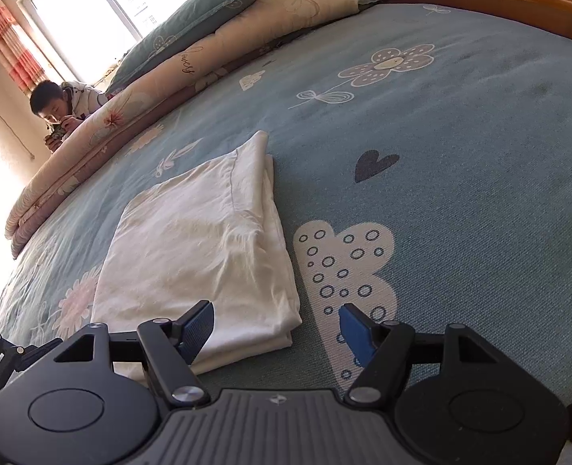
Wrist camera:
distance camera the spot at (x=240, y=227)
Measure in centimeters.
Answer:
21.8
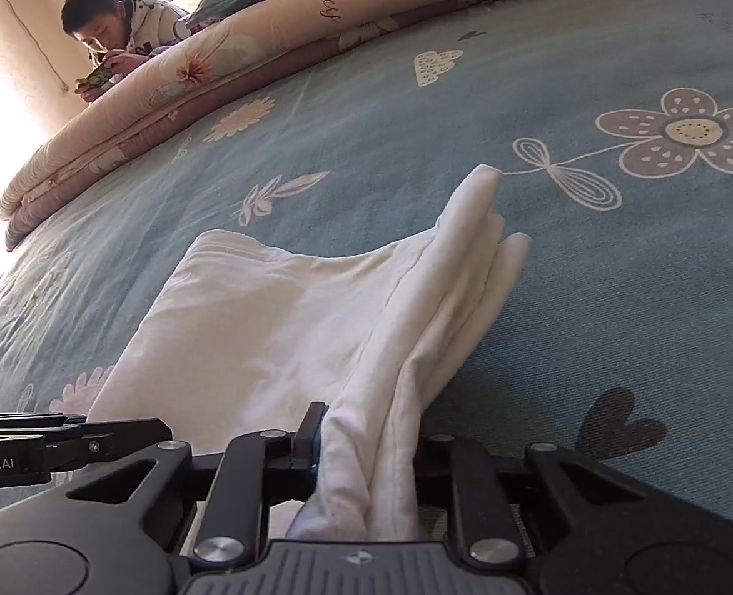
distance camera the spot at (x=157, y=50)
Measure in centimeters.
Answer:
116.7
